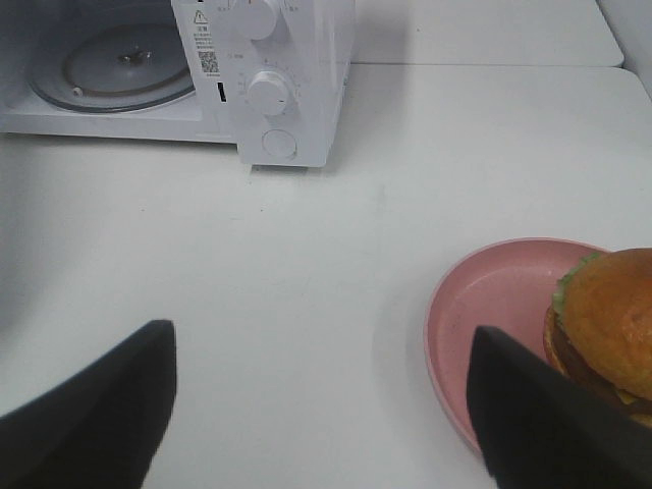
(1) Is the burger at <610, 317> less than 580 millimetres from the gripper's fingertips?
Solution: Yes.
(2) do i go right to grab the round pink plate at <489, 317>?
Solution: Yes.
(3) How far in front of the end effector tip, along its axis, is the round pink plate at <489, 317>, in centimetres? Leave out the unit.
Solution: 24.7
